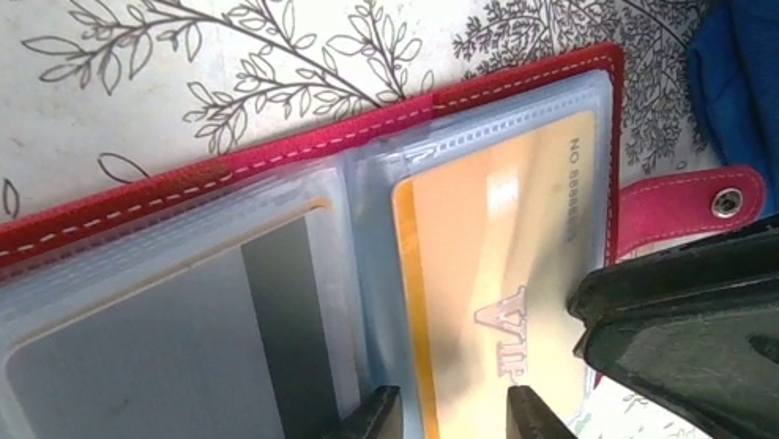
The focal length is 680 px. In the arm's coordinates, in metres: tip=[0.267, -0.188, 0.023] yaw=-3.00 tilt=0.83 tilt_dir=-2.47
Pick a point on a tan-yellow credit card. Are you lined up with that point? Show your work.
Tan-yellow credit card: at (503, 283)
Going straight down, the gripper lands at: (451, 388)
Gap right in the image: about 0.016 m
Gap up in the image: about 0.021 m
Image right, in the arm's axes = (cos(yaw), sin(yaw)) = (cos(-3.00), sin(-3.00)) = (-0.990, -0.141)
Image up, in the arm's axes = (-sin(yaw), cos(yaw)) = (0.141, -0.990)
Move = gap right * image right + gap up * image up = 0.016 * (-0.990, -0.141) + 0.021 * (0.141, -0.990) = (-0.013, -0.023) m
New position = tip + move = (0.267, -0.188) + (-0.013, -0.023) = (0.254, -0.211) m
Distance to move = sqrt((-0.013)^2 + (-0.023)^2) = 0.026 m
Lined up (within 0.02 m)? 0.026 >= 0.02, so no
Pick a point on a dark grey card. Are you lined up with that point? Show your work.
Dark grey card: at (172, 379)
Going straight down, the gripper lands at: (451, 388)
Gap right in the image: about -0.057 m
Gap up in the image: about 0.028 m
Image right, in the arm's axes = (cos(yaw), sin(yaw)) = (cos(-3.00), sin(-3.00)) = (-0.990, -0.141)
Image up, in the arm's axes = (-sin(yaw), cos(yaw)) = (0.141, -0.990)
Move = gap right * image right + gap up * image up = -0.057 * (-0.990, -0.141) + 0.028 * (0.141, -0.990) = (0.060, -0.020) m
New position = tip + move = (0.267, -0.188) + (0.060, -0.020) = (0.327, -0.208) m
Distance to move = sqrt(0.060^2 + (-0.020)^2) = 0.063 m
Lined up (within 0.02 m)? 0.063 >= 0.02, so no
